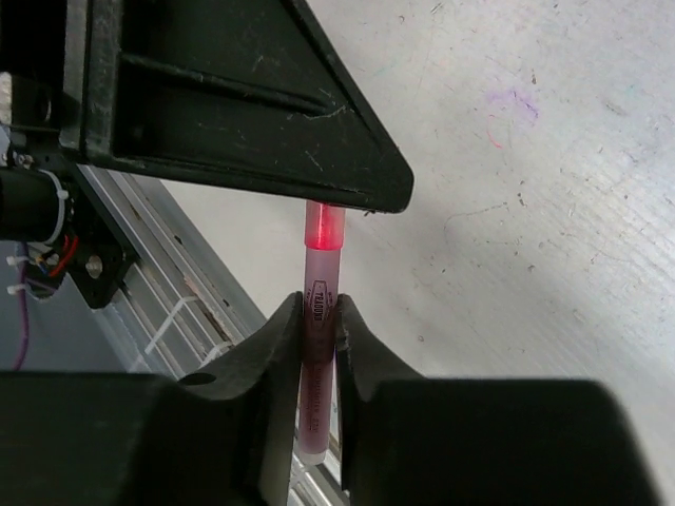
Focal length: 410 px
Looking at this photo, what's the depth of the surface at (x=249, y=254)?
Relative to the camera, the surface at (x=249, y=254) sits at a depth of 27.7cm.

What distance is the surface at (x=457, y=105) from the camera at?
The estimated depth of the surface at (x=457, y=105) from the camera is 21.3cm.

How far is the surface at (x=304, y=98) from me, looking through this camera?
The surface at (x=304, y=98) sits 10.6cm from the camera.

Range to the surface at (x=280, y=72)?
From where the picture was taken, the surface at (x=280, y=72) is about 10.3cm away.

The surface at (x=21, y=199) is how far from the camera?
The depth at the surface at (x=21, y=199) is 32.3cm.

